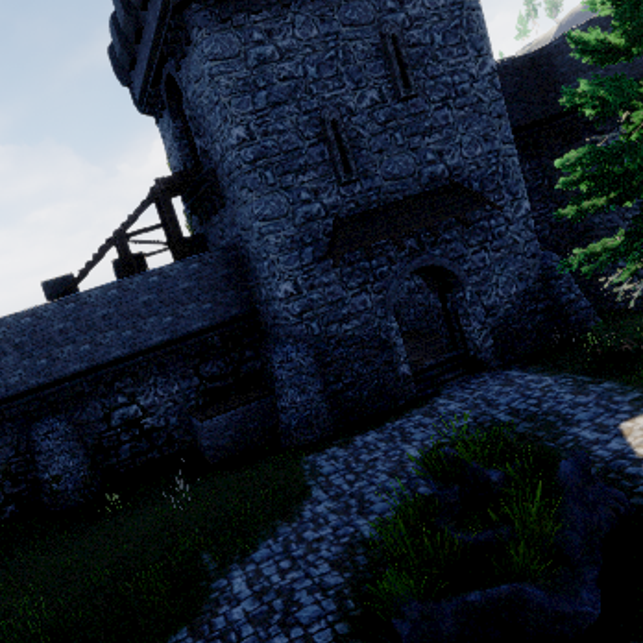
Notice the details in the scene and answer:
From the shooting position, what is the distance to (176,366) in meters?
21.1

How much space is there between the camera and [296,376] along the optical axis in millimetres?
18688

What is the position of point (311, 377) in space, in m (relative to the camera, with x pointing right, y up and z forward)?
(-0.43, -1.82, 18.75)

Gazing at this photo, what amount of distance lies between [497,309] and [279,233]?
841cm

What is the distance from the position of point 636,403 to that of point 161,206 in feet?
55.5

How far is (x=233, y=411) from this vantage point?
19.6 metres

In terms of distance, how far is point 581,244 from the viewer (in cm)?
2662

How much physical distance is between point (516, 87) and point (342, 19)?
8832 millimetres

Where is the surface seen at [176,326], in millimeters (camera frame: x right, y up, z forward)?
(-5265, -190, 20602)

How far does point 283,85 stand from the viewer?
18861 millimetres

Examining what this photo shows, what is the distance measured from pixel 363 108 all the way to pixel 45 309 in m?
12.4

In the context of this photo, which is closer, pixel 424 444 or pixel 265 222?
pixel 424 444

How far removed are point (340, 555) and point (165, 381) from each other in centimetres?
1182

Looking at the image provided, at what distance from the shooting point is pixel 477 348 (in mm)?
21806

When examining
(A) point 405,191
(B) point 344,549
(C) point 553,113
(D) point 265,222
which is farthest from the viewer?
(C) point 553,113

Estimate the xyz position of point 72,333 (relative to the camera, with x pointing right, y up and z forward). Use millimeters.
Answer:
(-8557, -418, 19221)

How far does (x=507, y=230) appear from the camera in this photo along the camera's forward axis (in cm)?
2209

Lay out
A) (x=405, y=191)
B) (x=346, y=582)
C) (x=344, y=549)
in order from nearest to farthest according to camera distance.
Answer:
(x=346, y=582), (x=344, y=549), (x=405, y=191)

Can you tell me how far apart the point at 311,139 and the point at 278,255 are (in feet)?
12.5

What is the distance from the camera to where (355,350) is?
19.7 metres

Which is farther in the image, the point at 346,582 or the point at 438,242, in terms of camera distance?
the point at 438,242

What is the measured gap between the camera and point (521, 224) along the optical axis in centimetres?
2233

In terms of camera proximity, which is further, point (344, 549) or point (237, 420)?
point (237, 420)
